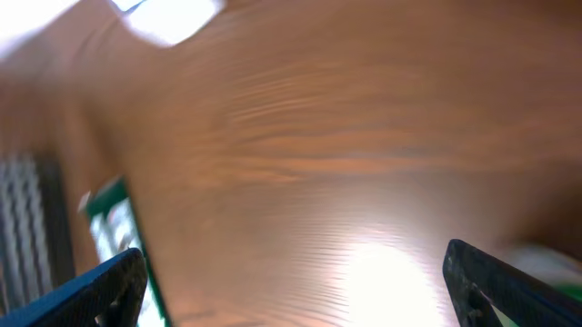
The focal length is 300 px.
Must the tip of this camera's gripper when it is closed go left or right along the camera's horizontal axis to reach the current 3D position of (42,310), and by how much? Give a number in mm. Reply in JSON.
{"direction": "left", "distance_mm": 52}

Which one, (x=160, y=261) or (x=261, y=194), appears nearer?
(x=261, y=194)

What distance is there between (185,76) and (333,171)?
0.824 ft

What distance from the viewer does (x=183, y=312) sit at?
0.452 meters

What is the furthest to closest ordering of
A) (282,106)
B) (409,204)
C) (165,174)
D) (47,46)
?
(47,46) > (165,174) > (282,106) > (409,204)

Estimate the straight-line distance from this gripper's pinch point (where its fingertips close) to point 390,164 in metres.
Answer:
0.212

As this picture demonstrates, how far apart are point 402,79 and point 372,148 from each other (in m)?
0.069

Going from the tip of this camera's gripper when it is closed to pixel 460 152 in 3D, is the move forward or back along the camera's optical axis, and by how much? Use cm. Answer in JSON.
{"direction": "forward", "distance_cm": 15.5}

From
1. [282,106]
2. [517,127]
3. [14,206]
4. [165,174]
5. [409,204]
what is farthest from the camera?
[14,206]

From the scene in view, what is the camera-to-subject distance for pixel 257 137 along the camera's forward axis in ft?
1.168

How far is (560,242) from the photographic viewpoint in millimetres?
221

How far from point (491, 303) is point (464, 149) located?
0.206 metres

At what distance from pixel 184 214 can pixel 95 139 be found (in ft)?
0.861

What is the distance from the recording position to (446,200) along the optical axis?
25.8cm

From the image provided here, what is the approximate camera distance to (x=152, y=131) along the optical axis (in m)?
0.457

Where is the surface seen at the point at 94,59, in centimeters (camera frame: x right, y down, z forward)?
(-35.0, -18.5, 52.6)

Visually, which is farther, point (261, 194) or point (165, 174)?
point (165, 174)

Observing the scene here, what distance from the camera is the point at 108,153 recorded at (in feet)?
1.720

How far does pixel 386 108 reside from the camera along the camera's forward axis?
27.8cm

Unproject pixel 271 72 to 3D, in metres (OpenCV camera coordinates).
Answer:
(-0.019, -0.104, 0.340)

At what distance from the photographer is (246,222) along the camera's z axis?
37.5 centimetres

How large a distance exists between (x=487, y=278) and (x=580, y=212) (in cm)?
21.6

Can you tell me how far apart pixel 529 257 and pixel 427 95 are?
0.502 ft

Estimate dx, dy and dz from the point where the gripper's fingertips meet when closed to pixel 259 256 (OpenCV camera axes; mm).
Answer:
(-36, 83, 274)

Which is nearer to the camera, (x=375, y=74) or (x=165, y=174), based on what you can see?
(x=375, y=74)

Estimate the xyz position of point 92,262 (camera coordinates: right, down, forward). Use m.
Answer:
(-0.388, 0.199, 0.578)

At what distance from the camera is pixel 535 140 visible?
224mm
